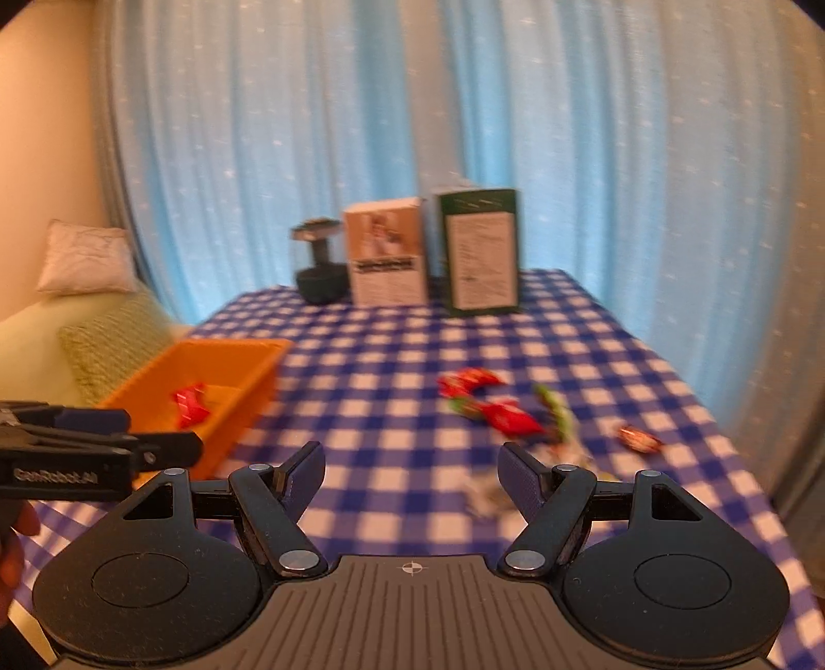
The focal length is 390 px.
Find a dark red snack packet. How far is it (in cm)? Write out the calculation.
Position in the image: (505, 417)
Edge pixels: (499, 430), (521, 408)
Size in the image = √((521 - 499)² + (430 - 408)²) = 31 px
Actual size ≈ 3.0 cm
Depth = focal length × actual size / size in the image = 390 × 3.0 / 31 = 37.7 cm
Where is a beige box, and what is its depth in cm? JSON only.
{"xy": [385, 236], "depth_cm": 64.6}
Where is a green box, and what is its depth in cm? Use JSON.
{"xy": [479, 222], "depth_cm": 54.4}
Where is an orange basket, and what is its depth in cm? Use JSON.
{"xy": [236, 370], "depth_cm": 48.9}
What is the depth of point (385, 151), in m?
0.894
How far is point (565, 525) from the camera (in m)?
0.066
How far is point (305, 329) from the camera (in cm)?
65.4
